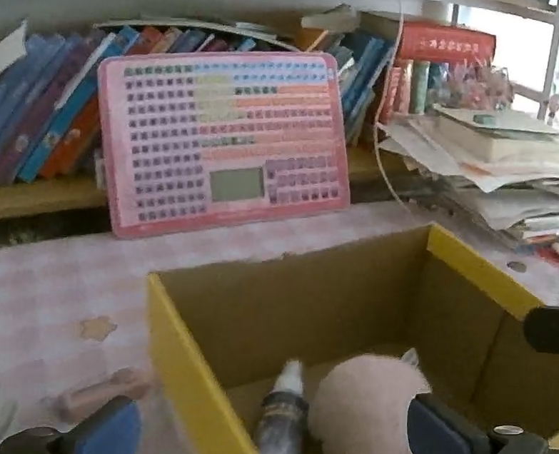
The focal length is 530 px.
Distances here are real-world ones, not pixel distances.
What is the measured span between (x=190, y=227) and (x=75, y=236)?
14.2 centimetres

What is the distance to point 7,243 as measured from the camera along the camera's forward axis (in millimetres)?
614

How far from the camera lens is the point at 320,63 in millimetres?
711

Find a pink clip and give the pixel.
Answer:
(103, 394)

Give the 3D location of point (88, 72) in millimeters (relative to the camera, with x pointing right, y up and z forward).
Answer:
(-238, 198, 624)

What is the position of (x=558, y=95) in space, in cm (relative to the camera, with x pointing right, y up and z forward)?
(49.6, 24.4, 84.1)

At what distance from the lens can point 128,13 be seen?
75.1cm

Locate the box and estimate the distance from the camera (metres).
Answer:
(195, 355), 0.266 metres

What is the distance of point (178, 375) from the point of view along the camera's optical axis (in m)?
0.30

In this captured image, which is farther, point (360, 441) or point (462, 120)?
point (462, 120)

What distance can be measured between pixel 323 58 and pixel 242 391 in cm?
48.4

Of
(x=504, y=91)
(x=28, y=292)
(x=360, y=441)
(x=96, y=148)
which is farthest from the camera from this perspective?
(x=504, y=91)

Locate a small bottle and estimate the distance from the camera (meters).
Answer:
[285, 419], 0.341 meters

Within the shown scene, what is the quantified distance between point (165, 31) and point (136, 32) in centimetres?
3.9

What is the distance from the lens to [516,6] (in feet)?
2.53

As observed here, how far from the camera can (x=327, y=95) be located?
71.6 cm

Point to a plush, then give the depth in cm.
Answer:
(367, 426), 29.9 cm

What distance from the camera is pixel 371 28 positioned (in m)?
0.87

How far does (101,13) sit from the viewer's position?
73.7 cm

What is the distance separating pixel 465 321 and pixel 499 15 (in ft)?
2.83

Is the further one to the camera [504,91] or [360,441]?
[504,91]
